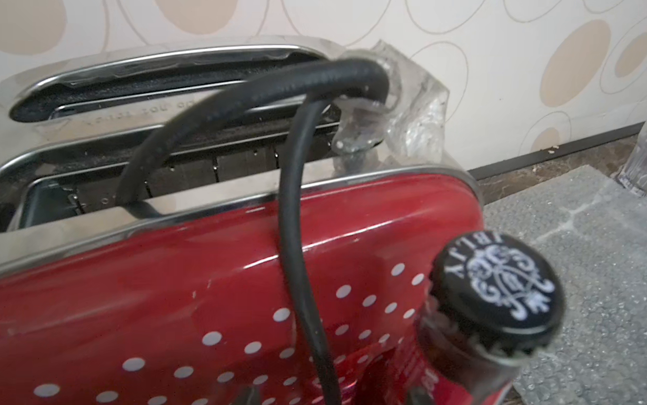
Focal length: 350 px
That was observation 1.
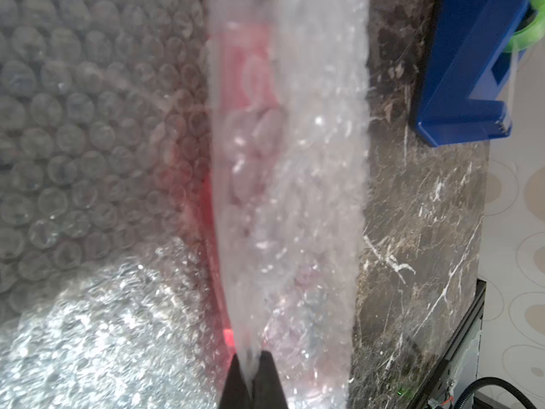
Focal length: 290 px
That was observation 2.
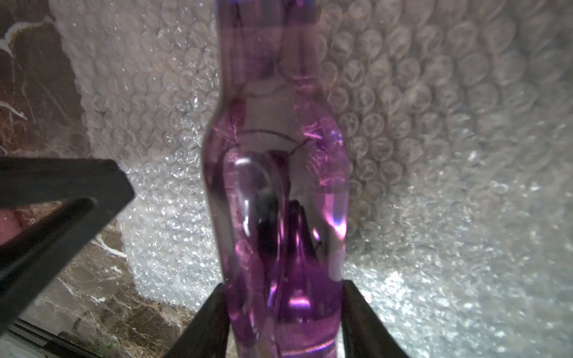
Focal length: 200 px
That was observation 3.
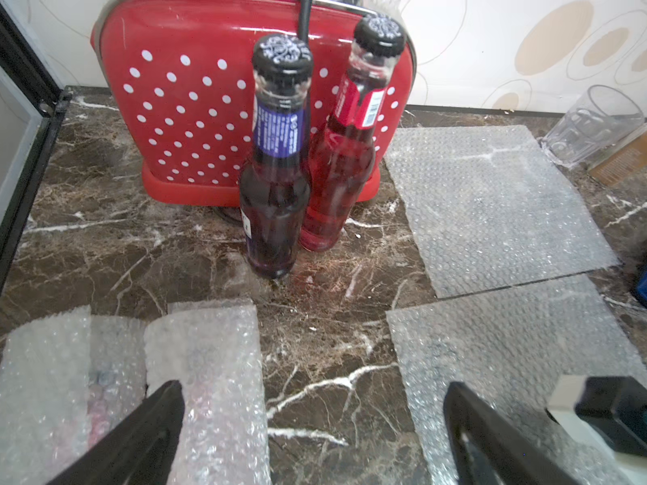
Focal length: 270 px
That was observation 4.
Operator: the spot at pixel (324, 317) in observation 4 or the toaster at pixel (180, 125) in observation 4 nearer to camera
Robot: the toaster at pixel (180, 125) in observation 4
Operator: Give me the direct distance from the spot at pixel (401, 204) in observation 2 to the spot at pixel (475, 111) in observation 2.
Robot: around 3.7 in
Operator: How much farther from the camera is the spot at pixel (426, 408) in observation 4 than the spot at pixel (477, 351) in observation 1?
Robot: 7.8 in
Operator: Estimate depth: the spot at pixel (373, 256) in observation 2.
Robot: around 10.6 in
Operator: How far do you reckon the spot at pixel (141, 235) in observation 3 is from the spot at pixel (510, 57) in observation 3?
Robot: around 9.1 in
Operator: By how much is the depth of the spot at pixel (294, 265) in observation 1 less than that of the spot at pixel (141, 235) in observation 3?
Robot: 2.1 in
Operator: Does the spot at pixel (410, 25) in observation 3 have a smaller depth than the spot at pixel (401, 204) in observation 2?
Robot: yes
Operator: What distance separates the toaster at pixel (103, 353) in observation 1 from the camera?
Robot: around 4.2 in
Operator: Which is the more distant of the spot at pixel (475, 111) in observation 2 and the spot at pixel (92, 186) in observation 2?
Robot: the spot at pixel (475, 111) in observation 2
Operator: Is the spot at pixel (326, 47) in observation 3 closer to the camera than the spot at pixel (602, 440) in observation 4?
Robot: yes
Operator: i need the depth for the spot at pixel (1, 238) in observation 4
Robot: around 11.7 in
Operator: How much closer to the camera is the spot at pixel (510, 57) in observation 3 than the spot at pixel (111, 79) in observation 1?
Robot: 4.6 in
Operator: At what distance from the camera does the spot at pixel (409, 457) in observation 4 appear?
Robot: around 9.8 in
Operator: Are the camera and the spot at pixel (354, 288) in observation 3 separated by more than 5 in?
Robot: no
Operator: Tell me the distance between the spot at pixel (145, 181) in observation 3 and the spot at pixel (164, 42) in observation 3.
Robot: around 3.3 in
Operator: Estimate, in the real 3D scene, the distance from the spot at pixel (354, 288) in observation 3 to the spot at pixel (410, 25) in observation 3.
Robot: around 3.9 in
